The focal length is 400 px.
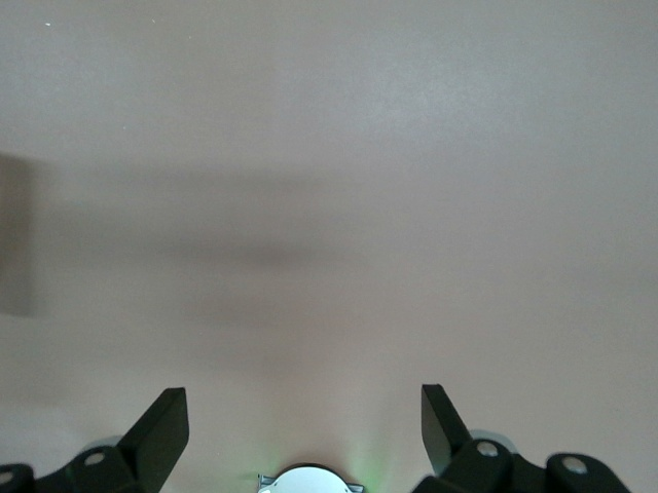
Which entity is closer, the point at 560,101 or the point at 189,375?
the point at 560,101

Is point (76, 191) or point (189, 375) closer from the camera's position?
point (76, 191)

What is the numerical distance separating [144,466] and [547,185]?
0.57 metres

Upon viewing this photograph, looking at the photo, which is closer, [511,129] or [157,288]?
[511,129]

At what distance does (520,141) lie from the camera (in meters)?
0.53

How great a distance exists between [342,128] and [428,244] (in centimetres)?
20.3

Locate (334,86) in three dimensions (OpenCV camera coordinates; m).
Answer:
(0.004, -0.211, 0.519)

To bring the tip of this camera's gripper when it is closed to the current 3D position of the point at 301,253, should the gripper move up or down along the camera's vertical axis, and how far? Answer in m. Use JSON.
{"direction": "up", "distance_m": 0.052}

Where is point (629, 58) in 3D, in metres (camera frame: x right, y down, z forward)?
(0.373, -0.238, 0.494)

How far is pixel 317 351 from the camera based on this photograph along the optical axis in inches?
24.88

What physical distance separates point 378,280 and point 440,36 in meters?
0.34

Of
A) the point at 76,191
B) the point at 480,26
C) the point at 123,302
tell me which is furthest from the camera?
the point at 123,302

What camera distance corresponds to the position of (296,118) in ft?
1.75

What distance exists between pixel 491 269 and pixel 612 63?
302mm

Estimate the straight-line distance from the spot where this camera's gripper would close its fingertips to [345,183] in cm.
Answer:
41.9

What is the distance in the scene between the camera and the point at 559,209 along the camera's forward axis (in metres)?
0.55

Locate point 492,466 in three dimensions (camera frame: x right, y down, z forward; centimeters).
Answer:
(4.0, 5.4, 9.7)

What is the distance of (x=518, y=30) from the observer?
49.1 cm

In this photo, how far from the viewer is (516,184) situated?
1.788 ft

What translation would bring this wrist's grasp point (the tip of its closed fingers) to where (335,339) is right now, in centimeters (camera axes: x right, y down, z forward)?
(1.7, 8.4, 46.1)

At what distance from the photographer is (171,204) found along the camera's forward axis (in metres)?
0.57

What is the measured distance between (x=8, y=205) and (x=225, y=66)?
38.8cm

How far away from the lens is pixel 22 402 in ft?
2.25

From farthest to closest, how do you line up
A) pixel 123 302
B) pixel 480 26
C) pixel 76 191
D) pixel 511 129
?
pixel 123 302, pixel 76 191, pixel 511 129, pixel 480 26

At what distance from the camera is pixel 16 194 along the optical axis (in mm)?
577

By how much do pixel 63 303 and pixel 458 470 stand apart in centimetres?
70.1

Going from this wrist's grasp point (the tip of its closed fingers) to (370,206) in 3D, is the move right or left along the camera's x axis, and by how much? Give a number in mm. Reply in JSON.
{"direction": "right", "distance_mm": 66}
